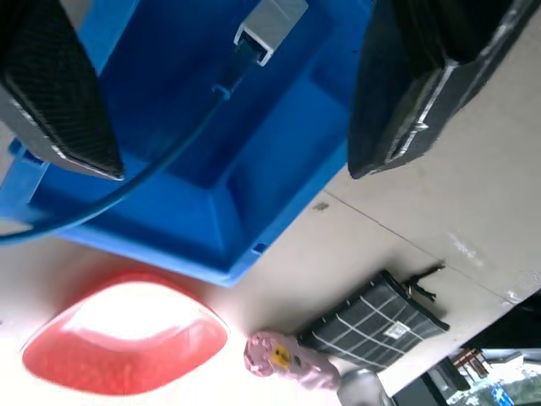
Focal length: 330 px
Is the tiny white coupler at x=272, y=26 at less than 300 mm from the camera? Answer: Yep.
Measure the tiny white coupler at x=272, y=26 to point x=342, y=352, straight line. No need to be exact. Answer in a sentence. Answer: The tiny white coupler at x=272, y=26 and point x=342, y=352 sit about 443 mm from each other.
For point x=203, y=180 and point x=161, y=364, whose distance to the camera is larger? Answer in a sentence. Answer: When point x=203, y=180 and point x=161, y=364 are compared by camera distance, the farther is point x=161, y=364.
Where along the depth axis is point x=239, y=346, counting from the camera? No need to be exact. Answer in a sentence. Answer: The camera depth at point x=239, y=346 is 418 mm.
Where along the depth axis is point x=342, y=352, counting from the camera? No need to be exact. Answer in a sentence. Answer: Seen from the camera, point x=342, y=352 lies at a depth of 472 mm.
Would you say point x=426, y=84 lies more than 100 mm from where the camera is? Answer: Nope.
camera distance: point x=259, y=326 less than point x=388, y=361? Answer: Yep.
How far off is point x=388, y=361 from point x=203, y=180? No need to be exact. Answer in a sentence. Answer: Measured in 3D, the distance from point x=203, y=180 to point x=388, y=361 is 467 mm.
